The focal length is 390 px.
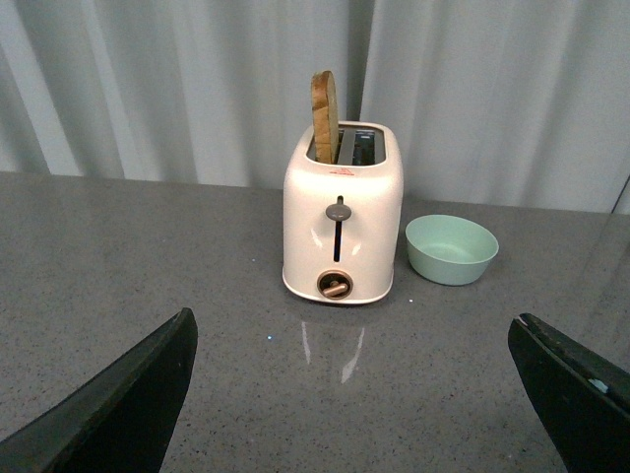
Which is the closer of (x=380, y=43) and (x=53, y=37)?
(x=380, y=43)

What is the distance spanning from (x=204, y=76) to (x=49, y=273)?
1.229ft

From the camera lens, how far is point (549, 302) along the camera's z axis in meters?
0.478

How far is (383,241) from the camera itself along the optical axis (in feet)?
1.337

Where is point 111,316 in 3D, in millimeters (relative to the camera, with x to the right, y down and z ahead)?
(-230, 85, 443)

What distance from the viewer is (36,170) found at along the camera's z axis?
803 millimetres

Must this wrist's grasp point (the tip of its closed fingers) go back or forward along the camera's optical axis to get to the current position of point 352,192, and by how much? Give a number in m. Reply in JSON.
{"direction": "forward", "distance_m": 0.274}

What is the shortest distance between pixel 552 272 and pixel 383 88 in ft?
1.198

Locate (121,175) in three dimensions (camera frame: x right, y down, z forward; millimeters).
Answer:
(-388, -133, 786)

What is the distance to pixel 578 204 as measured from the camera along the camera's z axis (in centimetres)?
69.6

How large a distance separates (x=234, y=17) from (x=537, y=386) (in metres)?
0.654

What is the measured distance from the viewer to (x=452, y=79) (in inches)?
23.85

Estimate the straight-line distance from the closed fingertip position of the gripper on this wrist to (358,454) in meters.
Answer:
0.257

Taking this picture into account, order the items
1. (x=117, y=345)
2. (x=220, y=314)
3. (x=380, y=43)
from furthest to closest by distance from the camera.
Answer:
(x=380, y=43)
(x=220, y=314)
(x=117, y=345)

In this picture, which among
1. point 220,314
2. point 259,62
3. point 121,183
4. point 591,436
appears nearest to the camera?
point 591,436

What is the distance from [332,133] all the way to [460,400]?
0.979ft

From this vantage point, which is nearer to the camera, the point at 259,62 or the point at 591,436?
the point at 591,436

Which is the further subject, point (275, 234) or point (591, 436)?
point (275, 234)

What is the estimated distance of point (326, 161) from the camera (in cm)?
43.6

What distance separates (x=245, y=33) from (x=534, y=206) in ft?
1.904

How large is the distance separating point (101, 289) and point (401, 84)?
0.523 metres

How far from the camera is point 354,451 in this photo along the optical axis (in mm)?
313

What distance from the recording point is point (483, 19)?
55.3 centimetres

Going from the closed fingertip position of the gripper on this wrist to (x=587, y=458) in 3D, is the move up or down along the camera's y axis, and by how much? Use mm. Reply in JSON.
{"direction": "down", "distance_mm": 21}

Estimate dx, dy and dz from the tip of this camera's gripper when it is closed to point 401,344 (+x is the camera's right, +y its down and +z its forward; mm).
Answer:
(82, 87, 313)

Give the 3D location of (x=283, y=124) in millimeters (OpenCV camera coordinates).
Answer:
(-54, -201, 673)

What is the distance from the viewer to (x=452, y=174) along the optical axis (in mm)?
700
